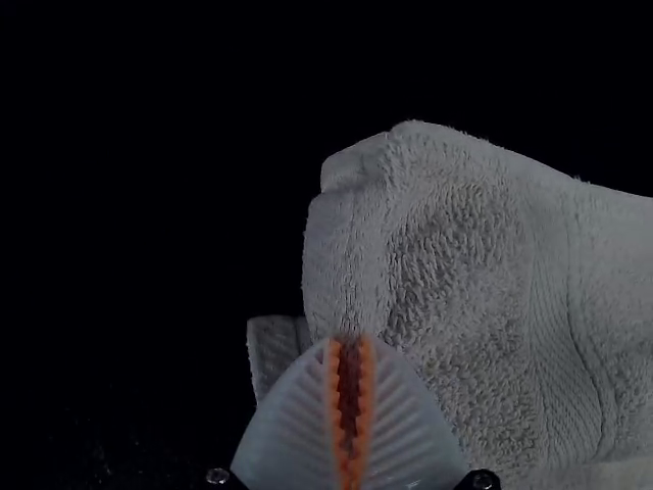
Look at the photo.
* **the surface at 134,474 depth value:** 17 cm
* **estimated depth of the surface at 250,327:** 19 cm
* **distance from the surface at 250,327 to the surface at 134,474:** 7 cm
